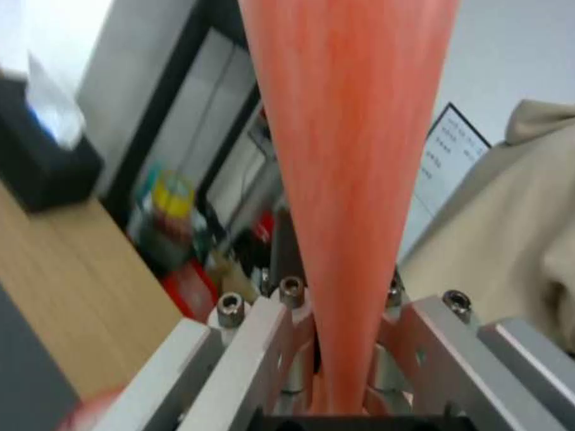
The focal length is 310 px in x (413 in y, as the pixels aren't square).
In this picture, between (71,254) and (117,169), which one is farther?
(117,169)

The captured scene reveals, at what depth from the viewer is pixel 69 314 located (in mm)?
504

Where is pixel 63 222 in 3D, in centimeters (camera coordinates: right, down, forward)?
(-43.7, 1.1, 60.1)

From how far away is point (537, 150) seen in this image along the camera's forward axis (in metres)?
0.607

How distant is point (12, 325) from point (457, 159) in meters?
2.243

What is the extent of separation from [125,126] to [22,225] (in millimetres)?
361

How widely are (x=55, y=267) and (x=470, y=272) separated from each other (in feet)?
2.613

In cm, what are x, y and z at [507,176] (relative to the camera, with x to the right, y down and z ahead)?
(46.7, -6.3, 63.5)

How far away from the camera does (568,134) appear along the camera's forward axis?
58.3 cm

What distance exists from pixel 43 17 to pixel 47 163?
0.987 feet

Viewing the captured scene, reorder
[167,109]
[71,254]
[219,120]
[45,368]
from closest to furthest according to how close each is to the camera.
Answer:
[45,368]
[71,254]
[167,109]
[219,120]

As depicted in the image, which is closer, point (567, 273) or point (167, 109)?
point (567, 273)

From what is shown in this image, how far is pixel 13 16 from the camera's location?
692 mm

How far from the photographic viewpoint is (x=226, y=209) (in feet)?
5.704

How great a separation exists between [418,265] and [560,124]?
35.9cm

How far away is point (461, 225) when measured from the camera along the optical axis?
0.665 metres

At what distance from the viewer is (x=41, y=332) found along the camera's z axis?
1.517 feet

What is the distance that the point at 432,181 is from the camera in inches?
82.73

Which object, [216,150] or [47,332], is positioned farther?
[216,150]

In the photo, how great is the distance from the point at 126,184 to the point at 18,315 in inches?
17.62

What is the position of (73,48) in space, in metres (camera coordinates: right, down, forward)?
(-0.454, -0.267, 0.654)

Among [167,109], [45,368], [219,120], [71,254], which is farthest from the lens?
[219,120]

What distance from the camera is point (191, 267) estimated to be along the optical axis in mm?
1131
